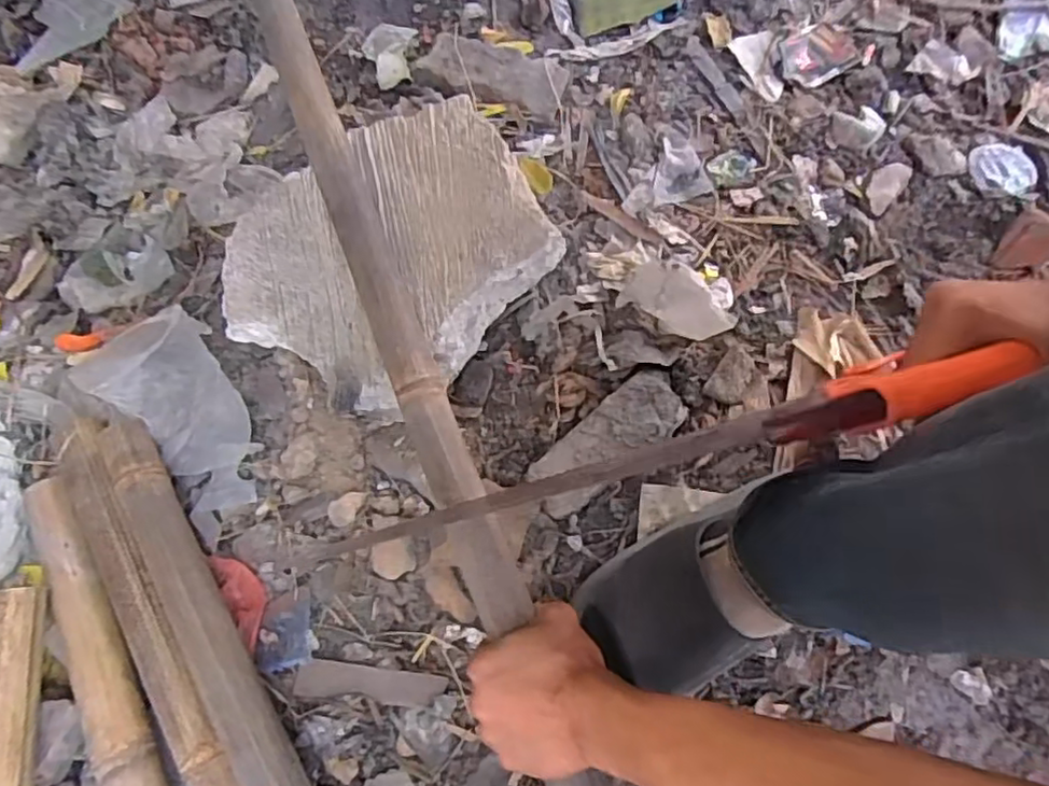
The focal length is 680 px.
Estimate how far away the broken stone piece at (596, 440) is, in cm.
61.0
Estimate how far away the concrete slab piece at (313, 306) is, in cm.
64.3
